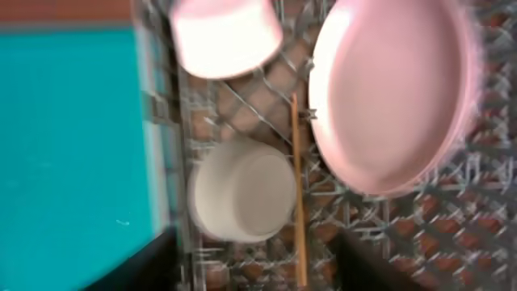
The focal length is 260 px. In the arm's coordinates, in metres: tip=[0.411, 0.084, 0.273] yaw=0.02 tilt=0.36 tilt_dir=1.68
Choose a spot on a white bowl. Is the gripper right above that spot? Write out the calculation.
White bowl: pixel (243, 182)
Where the gripper would land: (262, 166)
Gap right in the image ≈ -0.018 m
Gap up in the image ≈ -0.014 m
Image right, in the arm's axes = (cos(yaw), sin(yaw)) = (cos(0.02), sin(0.02)) = (1.000, 0.020)
Image up, in the arm's axes = (-sin(yaw), cos(yaw)) = (-0.020, 1.000)
Move = gap right × image right + gap up × image up = -0.018 × (1.000, 0.020) + (-0.014) × (-0.020, 1.000) = (-0.018, -0.014) m
Target = tip + move = (0.411, 0.084) + (-0.018, -0.014) = (0.393, 0.070) m
Length of the move = √((-0.018)² + (-0.014)²) = 0.023 m
Lined up (within 0.02 m)? 0.023 ≥ 0.02, so no
